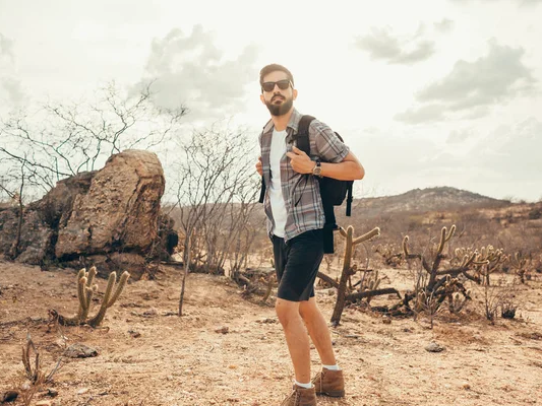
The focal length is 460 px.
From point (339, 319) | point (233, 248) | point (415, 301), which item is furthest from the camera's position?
point (233, 248)

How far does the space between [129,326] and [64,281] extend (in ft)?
6.00

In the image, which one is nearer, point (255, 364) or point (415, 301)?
point (255, 364)

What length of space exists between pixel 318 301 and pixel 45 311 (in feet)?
12.9

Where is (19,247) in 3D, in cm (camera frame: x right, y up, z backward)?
(-384, -68, -715)

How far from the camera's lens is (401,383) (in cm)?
342

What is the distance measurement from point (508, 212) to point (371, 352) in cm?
2876

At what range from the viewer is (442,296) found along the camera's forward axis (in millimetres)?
6294

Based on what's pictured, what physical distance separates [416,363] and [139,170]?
204 inches

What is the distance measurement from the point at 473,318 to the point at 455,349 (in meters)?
1.77

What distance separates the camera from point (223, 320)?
5741 millimetres

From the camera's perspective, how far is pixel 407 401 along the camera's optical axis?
10.1 feet

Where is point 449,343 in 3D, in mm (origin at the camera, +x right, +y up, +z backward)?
(1856, -1459, -4775)

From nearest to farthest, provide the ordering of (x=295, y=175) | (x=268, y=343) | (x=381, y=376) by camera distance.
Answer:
(x=295, y=175) < (x=381, y=376) < (x=268, y=343)

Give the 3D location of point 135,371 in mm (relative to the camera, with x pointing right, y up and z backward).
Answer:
(-987, -1237, -3404)

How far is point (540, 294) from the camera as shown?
8334 millimetres

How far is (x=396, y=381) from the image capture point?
346 cm

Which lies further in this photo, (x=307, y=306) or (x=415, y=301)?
(x=415, y=301)

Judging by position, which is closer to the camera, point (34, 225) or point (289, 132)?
point (289, 132)

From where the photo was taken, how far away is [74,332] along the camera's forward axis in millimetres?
4635

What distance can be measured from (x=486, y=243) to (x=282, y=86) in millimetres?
16038

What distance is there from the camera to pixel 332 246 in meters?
2.66

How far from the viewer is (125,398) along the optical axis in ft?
9.41
